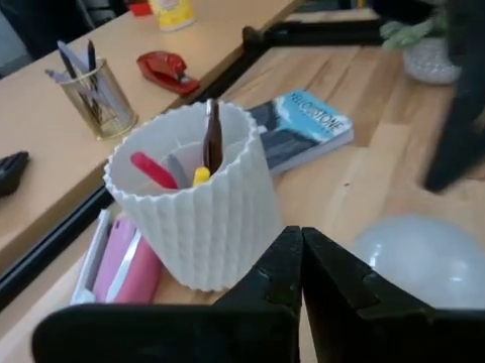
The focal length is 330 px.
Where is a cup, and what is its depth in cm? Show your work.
Pixel: (209, 225)
Edges: (145, 236), (263, 149)
Size in the image = √((263 - 145)² + (236 - 149)²) = 147 px
Physical size ≈ 10.5 cm
Distance from the camera = focal length · physical size / size in the image = 330 · 10.5 / 147 = 23.6 cm
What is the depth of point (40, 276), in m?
0.343
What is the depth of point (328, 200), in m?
0.332
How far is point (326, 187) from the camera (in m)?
0.346
